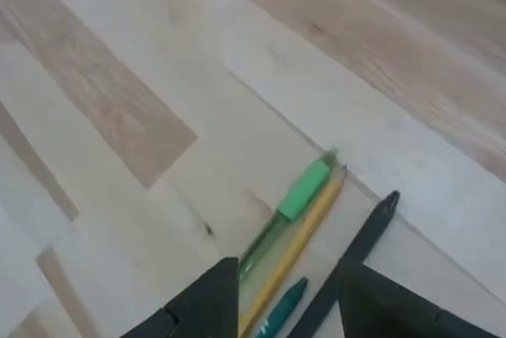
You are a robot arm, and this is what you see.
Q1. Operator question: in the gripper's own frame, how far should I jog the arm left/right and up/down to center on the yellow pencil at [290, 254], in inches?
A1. 0.4 to the right / 1.7 down

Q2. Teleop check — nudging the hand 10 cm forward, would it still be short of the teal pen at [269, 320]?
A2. No

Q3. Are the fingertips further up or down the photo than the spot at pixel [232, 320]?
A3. Up

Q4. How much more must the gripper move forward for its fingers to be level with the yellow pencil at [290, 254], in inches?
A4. 3.7

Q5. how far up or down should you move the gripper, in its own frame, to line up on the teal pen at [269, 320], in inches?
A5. 2.8 down

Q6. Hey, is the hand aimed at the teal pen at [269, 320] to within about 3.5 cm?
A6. No

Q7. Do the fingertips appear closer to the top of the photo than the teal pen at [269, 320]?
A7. Yes

